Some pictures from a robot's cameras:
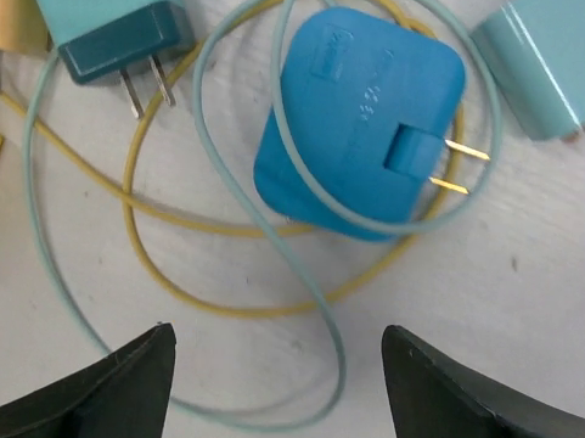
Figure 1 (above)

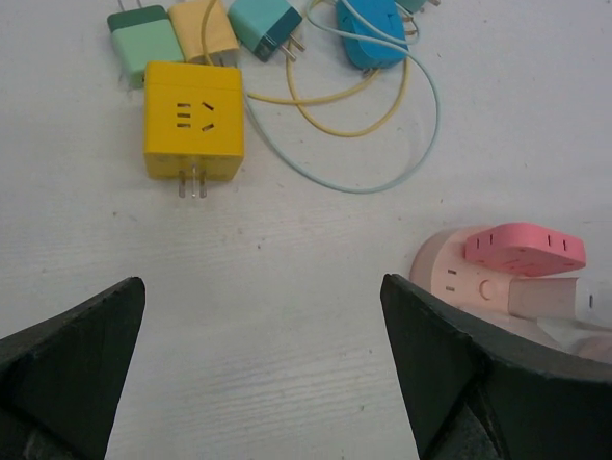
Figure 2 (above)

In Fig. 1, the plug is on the left.
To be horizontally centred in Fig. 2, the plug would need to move left.
